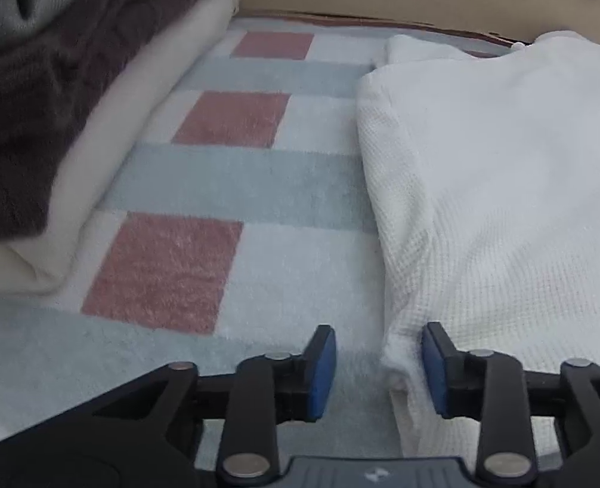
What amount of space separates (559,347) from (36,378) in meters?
0.22

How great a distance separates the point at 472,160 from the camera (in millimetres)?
206

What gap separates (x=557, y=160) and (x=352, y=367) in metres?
0.15

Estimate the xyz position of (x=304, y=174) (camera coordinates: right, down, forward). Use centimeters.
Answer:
(0.2, -4.1, 26.1)

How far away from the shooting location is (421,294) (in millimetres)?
157

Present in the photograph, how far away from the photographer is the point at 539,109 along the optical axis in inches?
9.27

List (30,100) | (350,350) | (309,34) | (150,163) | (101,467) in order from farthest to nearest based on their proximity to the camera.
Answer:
(309,34) → (150,163) → (350,350) → (30,100) → (101,467)

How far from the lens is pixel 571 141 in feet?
0.69

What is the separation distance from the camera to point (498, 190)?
0.19m

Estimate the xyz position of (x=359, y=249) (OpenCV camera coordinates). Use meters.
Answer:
(0.030, 0.003, 0.221)

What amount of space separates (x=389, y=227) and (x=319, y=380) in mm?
98

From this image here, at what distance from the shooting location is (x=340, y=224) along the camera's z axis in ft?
0.76

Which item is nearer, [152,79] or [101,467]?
[101,467]

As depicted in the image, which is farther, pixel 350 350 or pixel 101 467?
pixel 350 350

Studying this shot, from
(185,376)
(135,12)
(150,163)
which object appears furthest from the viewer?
(150,163)

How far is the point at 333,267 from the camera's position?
0.699 feet

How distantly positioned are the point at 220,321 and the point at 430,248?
9.6 centimetres

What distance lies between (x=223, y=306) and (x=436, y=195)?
0.11 meters

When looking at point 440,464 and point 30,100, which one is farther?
point 30,100

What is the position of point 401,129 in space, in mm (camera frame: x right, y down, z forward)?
(53, -61, 227)

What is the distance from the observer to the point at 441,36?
414 mm

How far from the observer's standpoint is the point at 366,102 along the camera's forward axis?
24.9cm

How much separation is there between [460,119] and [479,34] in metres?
0.27
